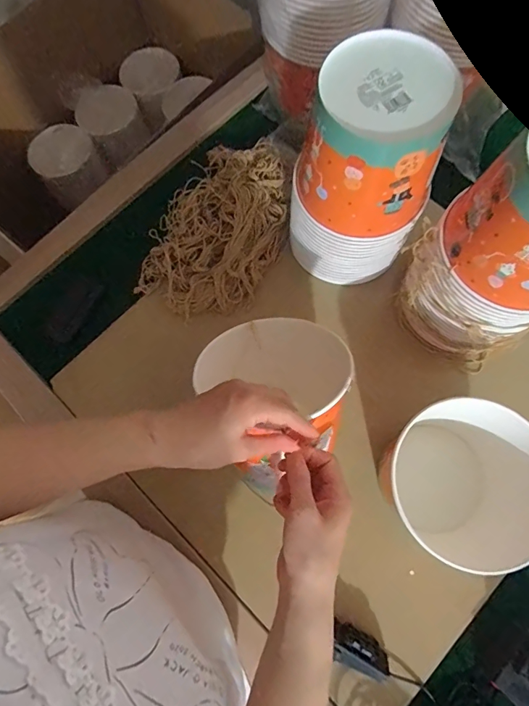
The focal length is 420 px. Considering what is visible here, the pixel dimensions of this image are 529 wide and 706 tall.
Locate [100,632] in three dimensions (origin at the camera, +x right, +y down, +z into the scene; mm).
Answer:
(-99, 168, 250)

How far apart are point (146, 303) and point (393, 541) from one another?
0.465m

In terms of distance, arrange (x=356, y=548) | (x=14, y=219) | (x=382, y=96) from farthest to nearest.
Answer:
(x=14, y=219)
(x=356, y=548)
(x=382, y=96)

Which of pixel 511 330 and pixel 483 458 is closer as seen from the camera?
pixel 511 330

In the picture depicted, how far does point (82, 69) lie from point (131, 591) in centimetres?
127.6

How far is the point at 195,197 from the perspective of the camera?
2.006 ft

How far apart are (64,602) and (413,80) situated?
50.1cm

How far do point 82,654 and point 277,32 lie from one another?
667 mm

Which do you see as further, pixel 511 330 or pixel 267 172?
pixel 267 172

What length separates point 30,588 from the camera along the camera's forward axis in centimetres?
23.1

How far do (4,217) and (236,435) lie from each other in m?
1.265

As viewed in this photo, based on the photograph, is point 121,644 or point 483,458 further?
point 483,458

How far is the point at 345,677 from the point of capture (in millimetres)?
483

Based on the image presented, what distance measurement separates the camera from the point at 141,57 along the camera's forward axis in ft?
3.756

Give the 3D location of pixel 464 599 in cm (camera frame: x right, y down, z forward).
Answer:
(23.9, 29.4, 49.8)

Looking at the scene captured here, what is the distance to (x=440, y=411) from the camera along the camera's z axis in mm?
433

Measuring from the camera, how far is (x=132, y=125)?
1087 millimetres

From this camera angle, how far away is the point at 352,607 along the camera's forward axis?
19.71 inches

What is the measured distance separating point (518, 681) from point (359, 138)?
1.920 feet

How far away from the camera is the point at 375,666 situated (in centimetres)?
46.0

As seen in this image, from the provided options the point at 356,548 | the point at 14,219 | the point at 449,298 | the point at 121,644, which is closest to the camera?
the point at 121,644

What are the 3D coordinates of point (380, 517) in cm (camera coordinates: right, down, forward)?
(14.7, 21.0, 52.9)

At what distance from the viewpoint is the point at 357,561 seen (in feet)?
1.713
